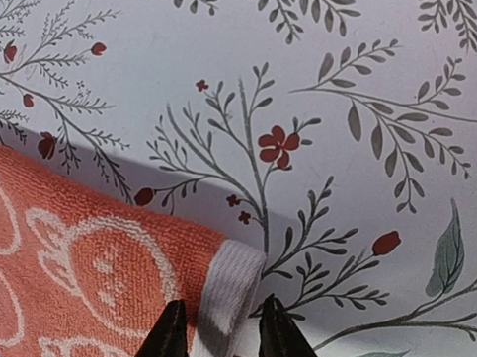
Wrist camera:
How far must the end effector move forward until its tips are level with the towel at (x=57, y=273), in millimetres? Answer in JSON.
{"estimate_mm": 19}
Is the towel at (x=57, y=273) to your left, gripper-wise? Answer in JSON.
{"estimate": true}
